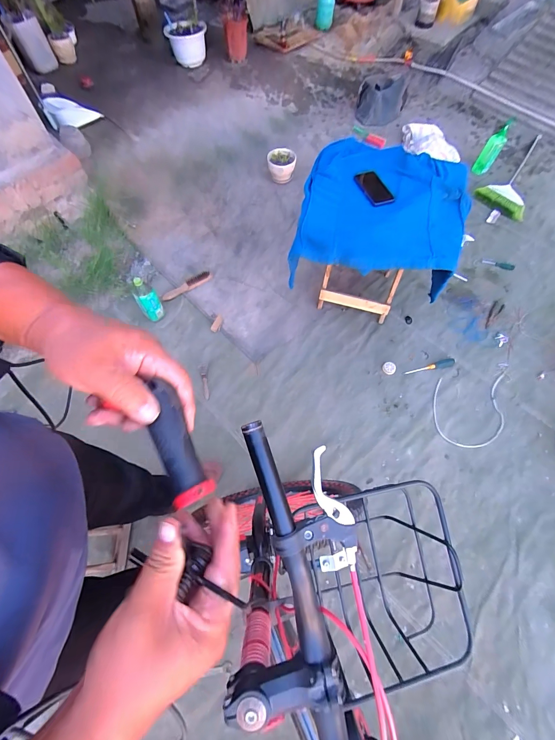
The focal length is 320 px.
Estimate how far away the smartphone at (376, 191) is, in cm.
102.7
